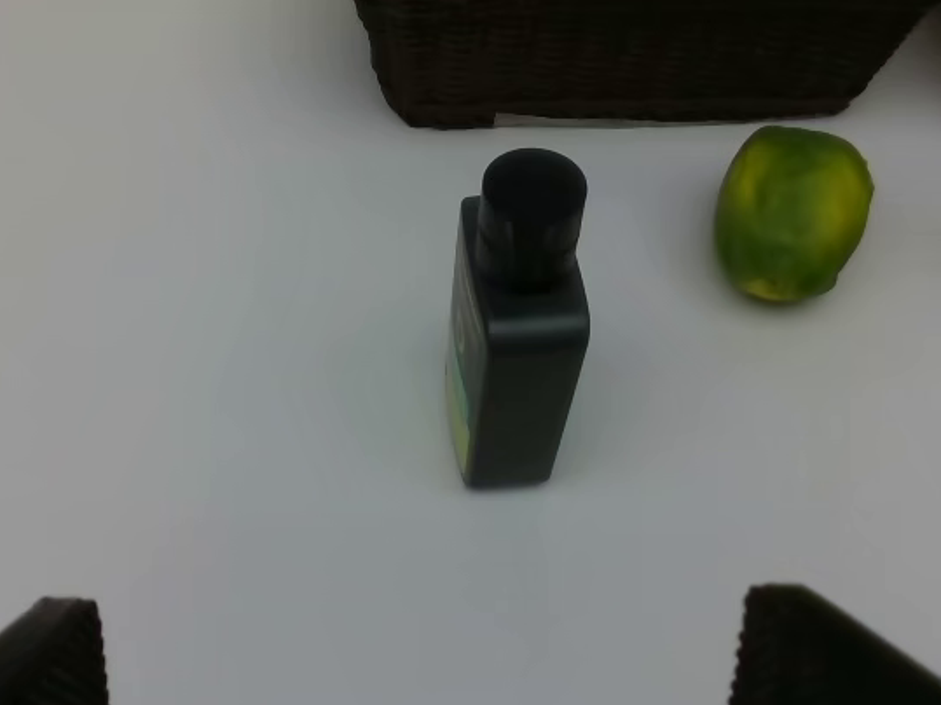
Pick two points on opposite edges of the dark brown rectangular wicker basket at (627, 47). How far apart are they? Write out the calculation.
Actual size ~ 24.4 cm
Edge pixels: (367, 35), (906, 35)
Size in the image = 906 - 367 = 539 px
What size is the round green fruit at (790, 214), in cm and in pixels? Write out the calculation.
Actual size ~ 7.7 cm
Edge pixels: (771, 302), (810, 130)
Size in the image = sqrt((810 - 771)**2 + (302 - 130)**2) = 176 px
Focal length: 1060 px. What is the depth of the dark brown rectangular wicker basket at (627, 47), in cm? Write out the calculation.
Depth = focal length * actual size / size in the image = 1060 * 24.4 / 539 = 48.0 cm
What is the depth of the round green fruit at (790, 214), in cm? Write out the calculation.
Depth = focal length * actual size / size in the image = 1060 * 7.7 / 176 = 46.4 cm
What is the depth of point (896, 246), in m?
0.491
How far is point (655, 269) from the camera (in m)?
0.481
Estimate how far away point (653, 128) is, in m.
0.536
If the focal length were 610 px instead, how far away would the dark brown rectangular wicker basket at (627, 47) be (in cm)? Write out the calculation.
Depth = focal length * actual size / size in the image = 610 * 24.4 / 539 = 27.6 cm
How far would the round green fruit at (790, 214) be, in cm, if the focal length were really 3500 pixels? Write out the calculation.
Depth = focal length * actual size / size in the image = 3500 * 7.7 / 176 = 153.1 cm
